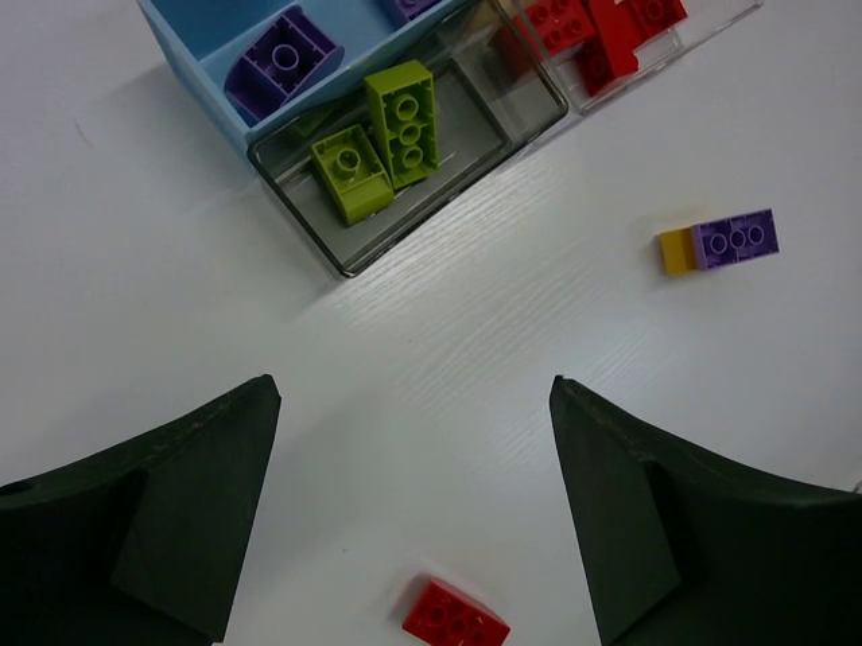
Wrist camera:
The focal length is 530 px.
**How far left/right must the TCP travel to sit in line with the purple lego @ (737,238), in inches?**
8.4 inches to the right

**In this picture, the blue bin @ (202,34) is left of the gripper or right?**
Left

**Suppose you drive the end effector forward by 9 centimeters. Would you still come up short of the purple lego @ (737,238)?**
Yes

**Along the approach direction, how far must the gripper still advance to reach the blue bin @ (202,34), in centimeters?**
Around 22.0 centimeters

